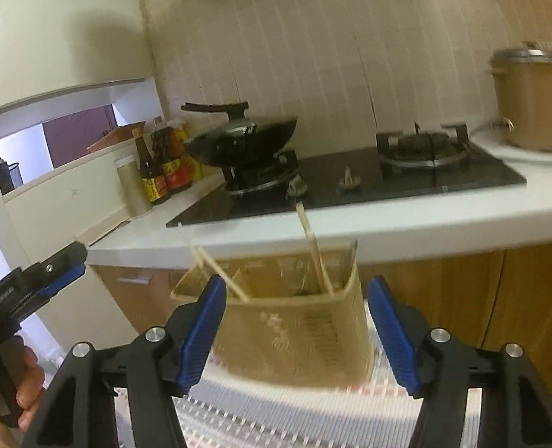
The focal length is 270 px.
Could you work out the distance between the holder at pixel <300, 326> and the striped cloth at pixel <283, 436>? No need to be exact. 137 mm or so.
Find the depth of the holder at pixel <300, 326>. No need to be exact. 218 mm, roughly.
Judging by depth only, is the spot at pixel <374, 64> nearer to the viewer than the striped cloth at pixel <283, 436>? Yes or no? no
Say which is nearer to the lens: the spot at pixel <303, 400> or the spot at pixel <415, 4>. That's the spot at pixel <303, 400>.
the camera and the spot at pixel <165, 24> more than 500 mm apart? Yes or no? yes
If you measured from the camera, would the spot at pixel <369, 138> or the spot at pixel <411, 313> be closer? Pretty sure it's the spot at pixel <411, 313>.
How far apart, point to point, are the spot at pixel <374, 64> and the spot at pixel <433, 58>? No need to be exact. Roughly 195 mm.
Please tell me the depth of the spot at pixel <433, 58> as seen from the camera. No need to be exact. It's roughly 626 mm from the lens.
